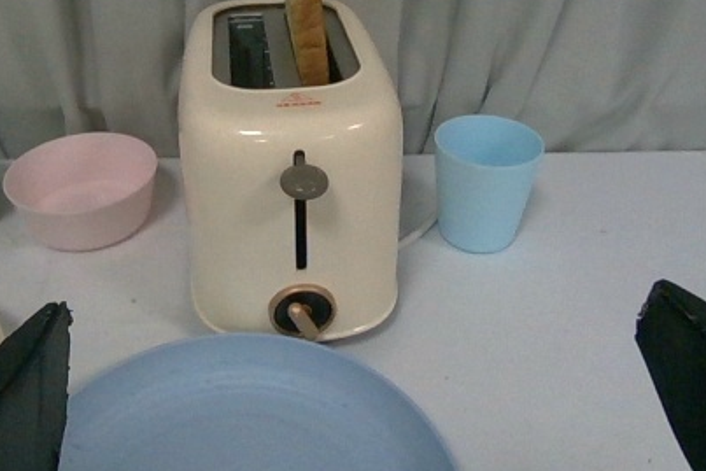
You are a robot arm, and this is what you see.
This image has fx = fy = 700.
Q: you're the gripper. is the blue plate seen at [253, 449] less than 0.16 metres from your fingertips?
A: no
